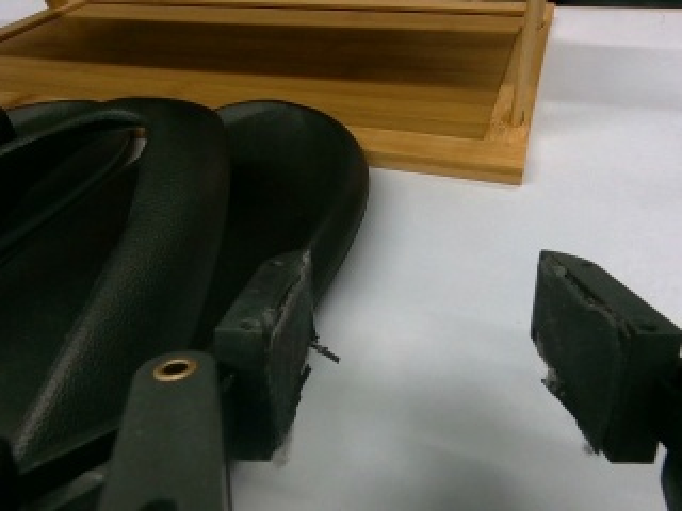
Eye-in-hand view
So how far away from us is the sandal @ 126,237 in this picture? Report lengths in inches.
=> 5 inches
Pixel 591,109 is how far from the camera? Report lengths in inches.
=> 9 inches
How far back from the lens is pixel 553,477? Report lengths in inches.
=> 5 inches
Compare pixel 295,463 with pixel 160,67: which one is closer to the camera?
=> pixel 295,463
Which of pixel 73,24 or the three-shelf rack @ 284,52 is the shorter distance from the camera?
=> the three-shelf rack @ 284,52
